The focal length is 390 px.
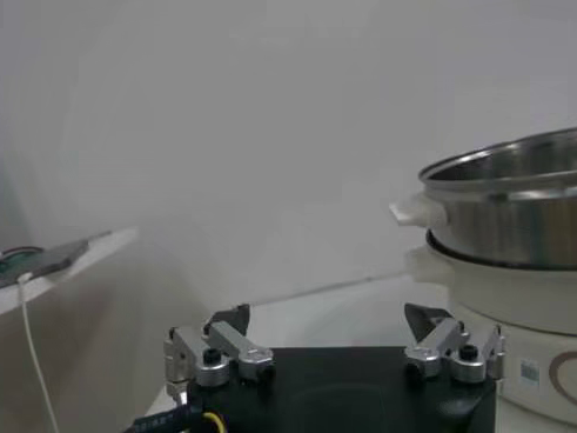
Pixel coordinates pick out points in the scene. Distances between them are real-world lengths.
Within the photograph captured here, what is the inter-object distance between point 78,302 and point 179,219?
286 mm

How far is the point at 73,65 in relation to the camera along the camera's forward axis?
0.719m

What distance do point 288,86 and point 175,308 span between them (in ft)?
1.604

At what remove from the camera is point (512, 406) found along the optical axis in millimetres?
347

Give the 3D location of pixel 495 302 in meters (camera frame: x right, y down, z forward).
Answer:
(0.180, 0.075, 0.325)

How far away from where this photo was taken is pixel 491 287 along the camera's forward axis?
1.053 feet

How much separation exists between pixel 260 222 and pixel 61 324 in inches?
18.77

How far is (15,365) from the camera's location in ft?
2.783

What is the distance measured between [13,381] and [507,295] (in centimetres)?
99.6

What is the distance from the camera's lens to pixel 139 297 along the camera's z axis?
0.797 metres

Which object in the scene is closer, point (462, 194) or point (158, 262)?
point (462, 194)

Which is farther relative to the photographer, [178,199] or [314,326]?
[178,199]

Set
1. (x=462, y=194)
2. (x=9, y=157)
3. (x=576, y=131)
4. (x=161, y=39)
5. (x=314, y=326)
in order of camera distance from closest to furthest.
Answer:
(x=462, y=194)
(x=576, y=131)
(x=314, y=326)
(x=161, y=39)
(x=9, y=157)

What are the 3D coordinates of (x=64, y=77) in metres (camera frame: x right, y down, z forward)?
(-0.411, -0.255, 0.725)

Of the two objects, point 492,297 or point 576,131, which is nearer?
point 492,297

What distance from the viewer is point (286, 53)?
0.677 m

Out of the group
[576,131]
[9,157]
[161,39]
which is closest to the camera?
[576,131]

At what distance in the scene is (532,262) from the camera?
11.20 inches

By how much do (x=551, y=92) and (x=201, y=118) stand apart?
2.034 feet

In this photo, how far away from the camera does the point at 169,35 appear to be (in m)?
0.691

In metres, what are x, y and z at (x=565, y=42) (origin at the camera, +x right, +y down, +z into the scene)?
(0.469, -0.293, 0.625)

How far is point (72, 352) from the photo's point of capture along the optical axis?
832mm

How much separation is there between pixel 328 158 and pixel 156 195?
1.099 feet
